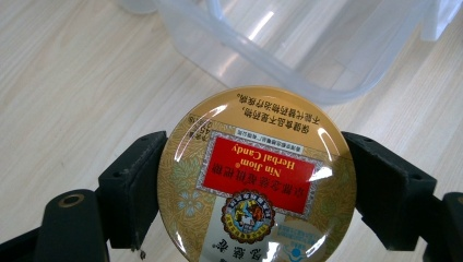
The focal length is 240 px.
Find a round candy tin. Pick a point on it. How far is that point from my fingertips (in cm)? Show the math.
Where the fingertips would meet: at (251, 146), depth ≈ 11.4 cm
Round candy tin: at (256, 180), depth ≈ 8.0 cm
Ahead = object depth − fingertip depth = 8.0 − 11.4 = -3.4 cm
Right of the fingertips ≈ -0.1 cm
Down from the fingertips ≈ 0.9 cm
Distance = √(ahead² + right² + down²) = √((-3.4)² + (-0.1)² + 0.9²) = 3.5 cm
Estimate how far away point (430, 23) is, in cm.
18.8
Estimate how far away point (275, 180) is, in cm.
8.0
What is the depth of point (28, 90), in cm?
24.1
